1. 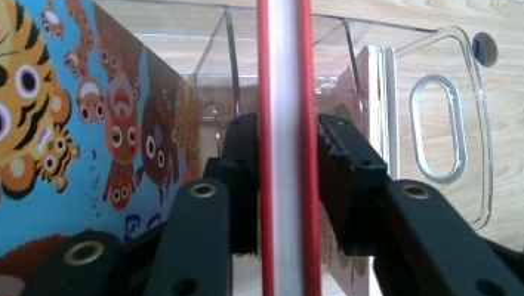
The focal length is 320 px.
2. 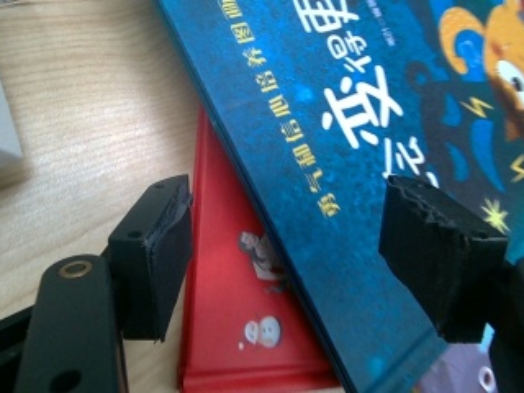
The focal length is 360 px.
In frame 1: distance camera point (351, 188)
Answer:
7.9 cm
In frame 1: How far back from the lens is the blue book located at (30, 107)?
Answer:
8.1 cm
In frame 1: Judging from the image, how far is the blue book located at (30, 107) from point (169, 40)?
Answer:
23.2 cm
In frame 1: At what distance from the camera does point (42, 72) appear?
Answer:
8.6 cm
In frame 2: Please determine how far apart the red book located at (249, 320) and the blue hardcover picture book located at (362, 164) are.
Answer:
6.9 cm
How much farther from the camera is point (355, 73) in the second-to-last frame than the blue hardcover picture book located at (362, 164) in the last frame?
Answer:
6.9 cm
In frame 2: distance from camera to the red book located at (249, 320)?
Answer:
11.9 cm
